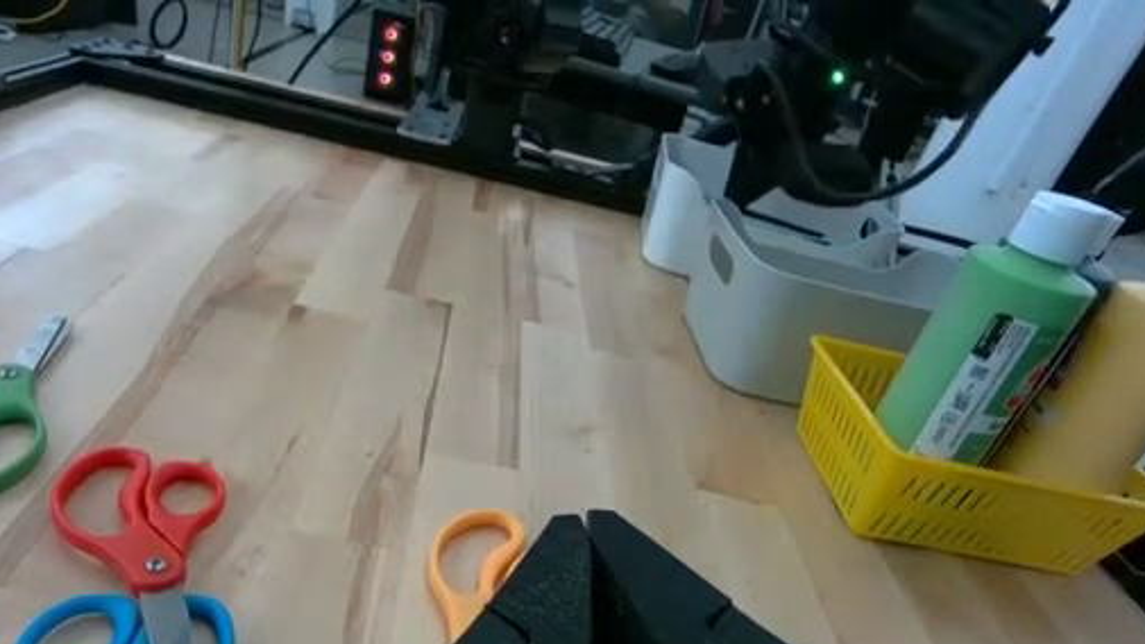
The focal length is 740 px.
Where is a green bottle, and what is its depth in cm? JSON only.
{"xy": [1016, 298], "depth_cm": 28.7}
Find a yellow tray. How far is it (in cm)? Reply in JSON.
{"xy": [910, 500], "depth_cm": 33.0}
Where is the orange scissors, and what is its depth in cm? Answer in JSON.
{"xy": [493, 518], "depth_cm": 29.3}
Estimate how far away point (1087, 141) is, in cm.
337.2
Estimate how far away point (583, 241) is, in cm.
61.8
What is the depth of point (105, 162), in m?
0.524
